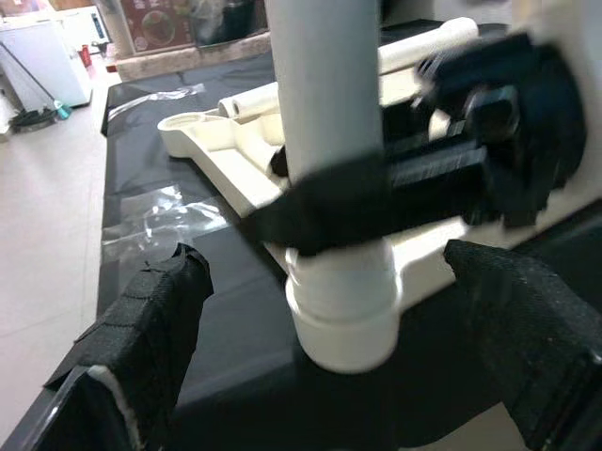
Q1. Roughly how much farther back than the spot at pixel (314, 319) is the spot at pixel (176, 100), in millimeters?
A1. 487 millimetres

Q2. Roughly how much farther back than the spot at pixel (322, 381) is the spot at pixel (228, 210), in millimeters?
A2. 128 millimetres

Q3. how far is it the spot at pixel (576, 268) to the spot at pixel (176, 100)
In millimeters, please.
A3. 633 millimetres

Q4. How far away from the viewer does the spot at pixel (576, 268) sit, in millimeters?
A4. 269 millimetres

